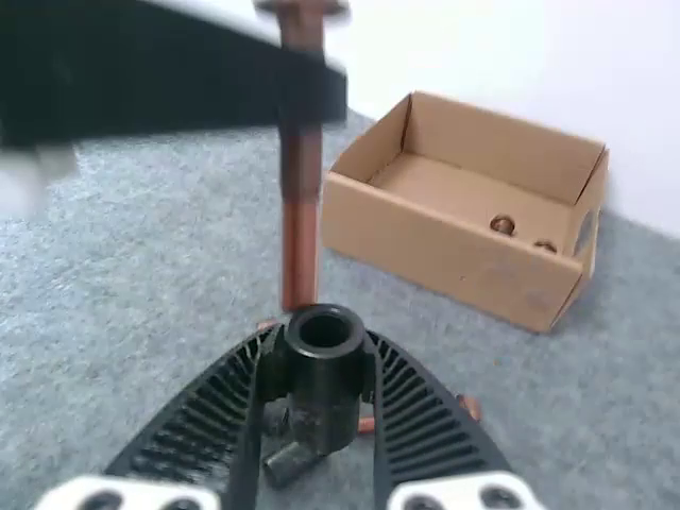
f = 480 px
> The bolt shaft located at (301, 228) vs the box located at (466, 260): is the first one nearer the camera?
Yes
> the spot at pixel (500, 420) further from lens than the spot at pixel (324, 395)
Yes
> Give me the range from the camera to the black sleeve located at (321, 352). (in meters) Round it.
Around 0.11 m
> dist the black sleeve located at (321, 352) to the bolt shaft located at (301, 228)? (in meters) Round it.
Around 0.03 m
> Which is the more faraway one, the spot at pixel (659, 150) or the spot at pixel (17, 317)?
The spot at pixel (659, 150)
> In this picture, how far from the camera is the spot at pixel (500, 63)? (in meters) Round it.
Around 0.47 m
> Not the pixel distance, the real one: how far is the box located at (466, 260) from the spot at pixel (659, 150)? (in meters) Round it.
Around 0.24 m
